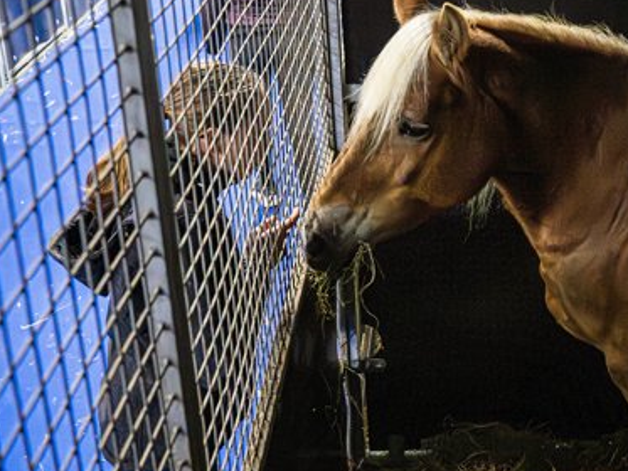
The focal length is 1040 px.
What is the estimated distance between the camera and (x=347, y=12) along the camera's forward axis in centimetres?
248

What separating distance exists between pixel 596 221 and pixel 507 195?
192 millimetres

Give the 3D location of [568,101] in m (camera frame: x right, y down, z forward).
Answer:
(0.49, -0.26, 1.99)

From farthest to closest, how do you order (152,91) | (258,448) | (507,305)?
(507,305), (258,448), (152,91)

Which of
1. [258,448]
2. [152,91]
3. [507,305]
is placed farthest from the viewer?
[507,305]

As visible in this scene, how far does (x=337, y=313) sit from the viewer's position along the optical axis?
8.65 feet

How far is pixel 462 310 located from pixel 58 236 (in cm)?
171

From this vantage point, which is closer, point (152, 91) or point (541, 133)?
point (152, 91)

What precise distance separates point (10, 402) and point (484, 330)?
150 cm

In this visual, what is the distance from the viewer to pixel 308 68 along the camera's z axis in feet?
7.56

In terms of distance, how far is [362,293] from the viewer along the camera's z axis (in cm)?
273

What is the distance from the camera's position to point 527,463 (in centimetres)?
265

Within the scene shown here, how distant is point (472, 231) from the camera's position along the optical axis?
8.56 feet

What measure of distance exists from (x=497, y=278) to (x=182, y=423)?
1574 millimetres

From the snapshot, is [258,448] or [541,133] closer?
[258,448]

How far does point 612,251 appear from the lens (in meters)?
2.05

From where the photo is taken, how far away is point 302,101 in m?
2.24

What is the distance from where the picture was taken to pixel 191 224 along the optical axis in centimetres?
133

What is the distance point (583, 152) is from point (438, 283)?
76 cm

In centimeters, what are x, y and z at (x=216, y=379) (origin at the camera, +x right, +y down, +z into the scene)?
(-13, 19, 141)

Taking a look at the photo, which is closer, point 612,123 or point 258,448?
point 258,448

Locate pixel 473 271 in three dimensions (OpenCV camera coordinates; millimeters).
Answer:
(413, 94, 2666)

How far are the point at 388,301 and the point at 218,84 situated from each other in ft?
4.08
